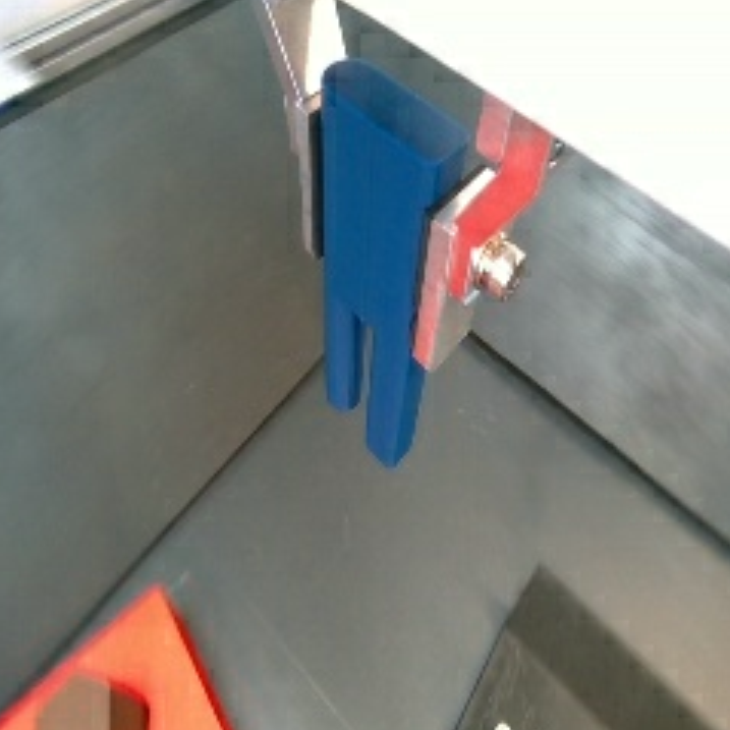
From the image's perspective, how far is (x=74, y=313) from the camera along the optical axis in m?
0.29

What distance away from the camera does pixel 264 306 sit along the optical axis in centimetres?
37.1

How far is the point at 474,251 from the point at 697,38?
53mm

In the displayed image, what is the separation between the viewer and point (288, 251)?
0.38 meters

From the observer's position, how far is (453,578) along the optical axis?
335 mm

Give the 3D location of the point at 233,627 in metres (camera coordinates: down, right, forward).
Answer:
(0.130, -0.087, 0.309)

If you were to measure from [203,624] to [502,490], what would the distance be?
228 mm

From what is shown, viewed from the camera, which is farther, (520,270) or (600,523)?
(600,523)

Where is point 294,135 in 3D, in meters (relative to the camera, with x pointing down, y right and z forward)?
(-0.048, -0.020, 0.134)

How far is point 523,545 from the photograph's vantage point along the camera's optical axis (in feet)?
1.15

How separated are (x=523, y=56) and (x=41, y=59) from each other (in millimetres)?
756

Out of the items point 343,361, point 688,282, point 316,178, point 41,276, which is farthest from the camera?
point 688,282

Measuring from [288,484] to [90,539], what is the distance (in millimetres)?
134

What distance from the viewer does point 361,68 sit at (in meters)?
0.12

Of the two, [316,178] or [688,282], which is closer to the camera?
[316,178]

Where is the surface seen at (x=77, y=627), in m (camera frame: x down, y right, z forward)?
(0.126, -0.183, 0.294)

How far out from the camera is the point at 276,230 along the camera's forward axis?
376mm

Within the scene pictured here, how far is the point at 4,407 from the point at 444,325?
272 mm

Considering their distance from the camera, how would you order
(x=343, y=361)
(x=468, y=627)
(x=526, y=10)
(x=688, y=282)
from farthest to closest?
(x=688, y=282) → (x=468, y=627) → (x=343, y=361) → (x=526, y=10)

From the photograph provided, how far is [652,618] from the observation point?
33.2 cm

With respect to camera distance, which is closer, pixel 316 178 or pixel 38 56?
pixel 316 178

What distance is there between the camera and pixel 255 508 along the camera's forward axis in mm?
348

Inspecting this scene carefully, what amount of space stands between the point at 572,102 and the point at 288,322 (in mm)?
324
